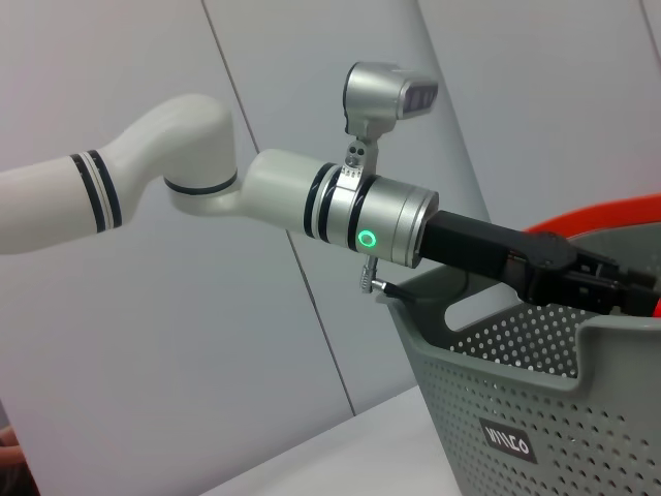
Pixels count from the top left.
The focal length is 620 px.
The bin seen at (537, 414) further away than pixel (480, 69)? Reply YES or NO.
NO
